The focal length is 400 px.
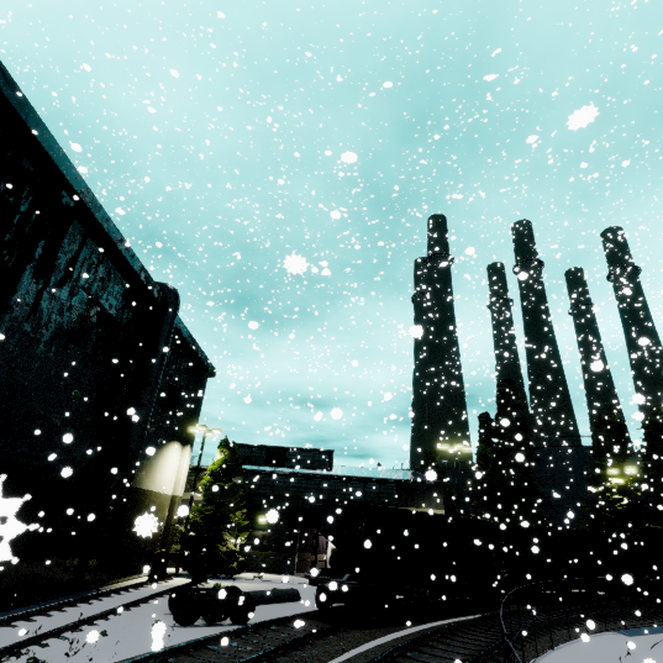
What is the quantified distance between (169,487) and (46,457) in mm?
13996

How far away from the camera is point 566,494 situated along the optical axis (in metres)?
40.2

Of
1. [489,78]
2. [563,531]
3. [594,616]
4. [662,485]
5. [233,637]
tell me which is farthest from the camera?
[662,485]

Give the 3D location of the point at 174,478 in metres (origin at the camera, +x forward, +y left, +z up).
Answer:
(29.86, 11.92, -11.32)

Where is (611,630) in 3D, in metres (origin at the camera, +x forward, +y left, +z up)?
(17.19, -12.92, -13.82)

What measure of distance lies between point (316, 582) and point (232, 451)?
16.3 meters

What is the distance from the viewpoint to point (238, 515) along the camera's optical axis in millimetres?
28959

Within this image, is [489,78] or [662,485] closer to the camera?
[489,78]

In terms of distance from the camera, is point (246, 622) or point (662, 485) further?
point (662, 485)

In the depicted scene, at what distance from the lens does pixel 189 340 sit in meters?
28.8

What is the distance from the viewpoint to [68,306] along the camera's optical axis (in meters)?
17.6

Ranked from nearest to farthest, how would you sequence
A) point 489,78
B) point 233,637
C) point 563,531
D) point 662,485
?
point 489,78
point 233,637
point 563,531
point 662,485

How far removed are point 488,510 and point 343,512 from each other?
77.3 ft

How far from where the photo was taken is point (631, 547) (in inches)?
1072

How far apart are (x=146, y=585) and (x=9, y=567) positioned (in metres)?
7.77

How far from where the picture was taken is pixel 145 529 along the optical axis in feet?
9.26

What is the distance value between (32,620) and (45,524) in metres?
4.79

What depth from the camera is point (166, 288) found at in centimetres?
2439

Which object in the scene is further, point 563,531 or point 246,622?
point 563,531

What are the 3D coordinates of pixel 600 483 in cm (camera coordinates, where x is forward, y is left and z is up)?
(3550, -2511, -1427)

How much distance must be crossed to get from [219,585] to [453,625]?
47.1 ft

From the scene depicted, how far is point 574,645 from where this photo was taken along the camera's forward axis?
14.2 metres

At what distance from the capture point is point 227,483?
30664mm
